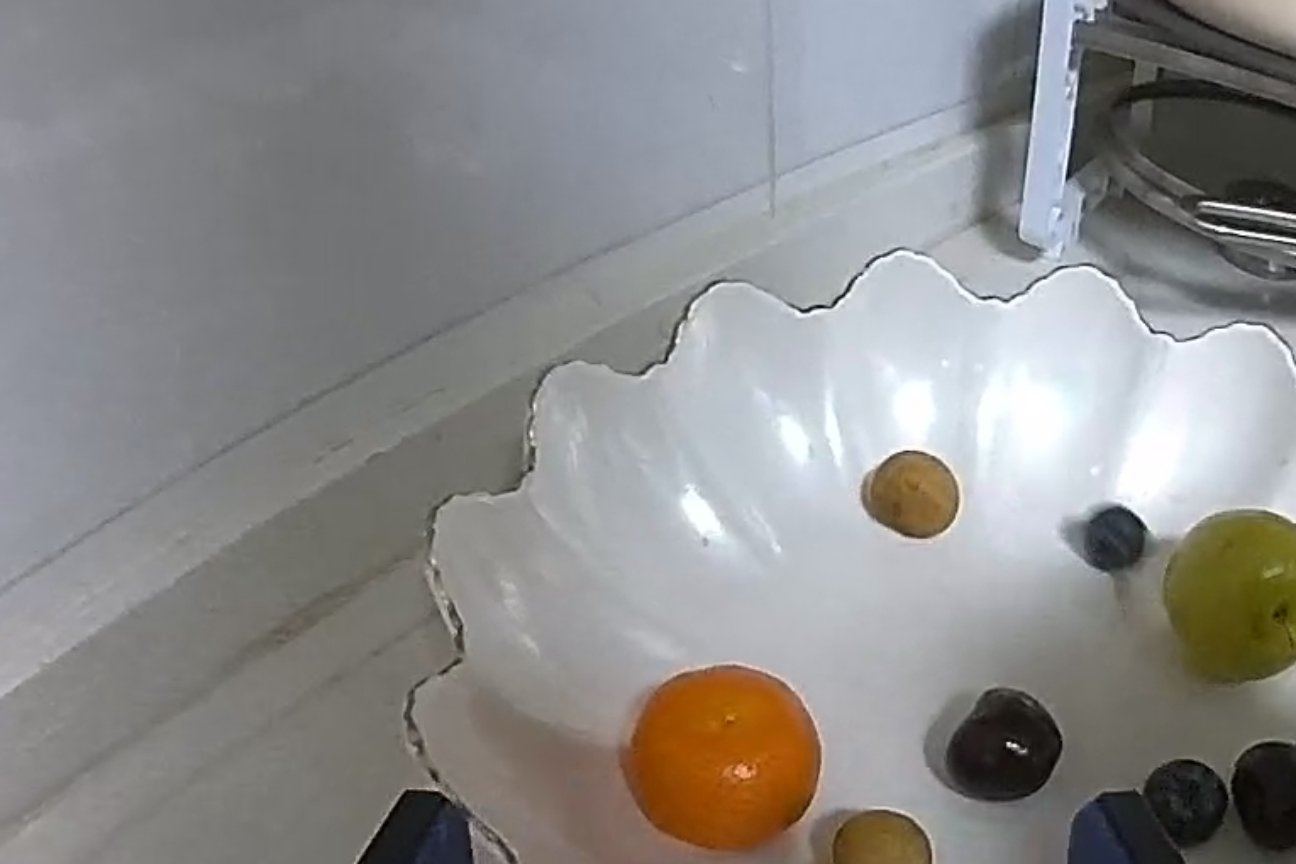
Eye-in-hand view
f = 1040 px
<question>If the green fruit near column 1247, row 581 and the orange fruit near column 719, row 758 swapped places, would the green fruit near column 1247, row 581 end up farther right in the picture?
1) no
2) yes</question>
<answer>1</answer>
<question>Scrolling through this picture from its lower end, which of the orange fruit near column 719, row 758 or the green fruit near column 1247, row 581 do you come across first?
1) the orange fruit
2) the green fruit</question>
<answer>1</answer>
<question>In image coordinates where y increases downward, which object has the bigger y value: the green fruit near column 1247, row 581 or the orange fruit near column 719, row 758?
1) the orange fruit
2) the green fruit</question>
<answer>1</answer>
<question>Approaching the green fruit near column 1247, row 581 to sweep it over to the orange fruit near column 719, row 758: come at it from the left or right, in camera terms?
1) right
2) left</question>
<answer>1</answer>
